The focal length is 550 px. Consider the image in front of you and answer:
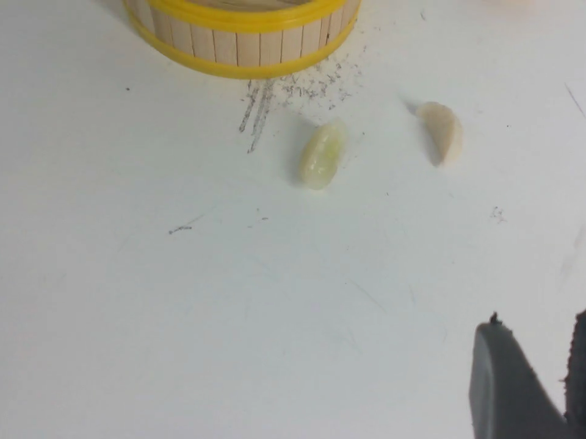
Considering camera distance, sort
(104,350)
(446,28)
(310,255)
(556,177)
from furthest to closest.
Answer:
(446,28)
(556,177)
(310,255)
(104,350)

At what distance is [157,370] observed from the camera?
371 millimetres

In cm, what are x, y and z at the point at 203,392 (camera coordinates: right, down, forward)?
(-5.9, 11.4, 36.6)

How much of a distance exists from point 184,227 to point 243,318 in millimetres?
84

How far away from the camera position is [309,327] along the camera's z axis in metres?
0.390

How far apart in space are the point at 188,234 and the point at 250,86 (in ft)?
0.488

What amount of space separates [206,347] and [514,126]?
12.68 inches

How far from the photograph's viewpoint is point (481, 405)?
0.086m

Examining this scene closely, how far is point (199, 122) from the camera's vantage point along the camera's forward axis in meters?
0.464

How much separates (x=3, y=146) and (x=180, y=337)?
0.208m

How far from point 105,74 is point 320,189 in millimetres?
207

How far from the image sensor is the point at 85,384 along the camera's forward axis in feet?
1.198

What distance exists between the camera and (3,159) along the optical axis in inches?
17.18

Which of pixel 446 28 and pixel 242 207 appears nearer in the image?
pixel 242 207

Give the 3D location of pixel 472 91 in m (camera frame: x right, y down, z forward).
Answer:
(0.163, -0.116, 0.497)

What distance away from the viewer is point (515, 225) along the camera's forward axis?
43.7 centimetres

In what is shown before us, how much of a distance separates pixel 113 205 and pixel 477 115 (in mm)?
314

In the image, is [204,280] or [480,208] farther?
[480,208]

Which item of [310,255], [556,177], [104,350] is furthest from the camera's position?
[556,177]

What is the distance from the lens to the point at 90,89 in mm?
471

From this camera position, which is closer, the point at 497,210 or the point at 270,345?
the point at 270,345

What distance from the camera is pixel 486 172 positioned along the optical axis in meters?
0.458

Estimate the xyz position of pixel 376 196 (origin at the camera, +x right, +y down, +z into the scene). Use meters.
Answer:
(0.067, -0.018, 0.442)
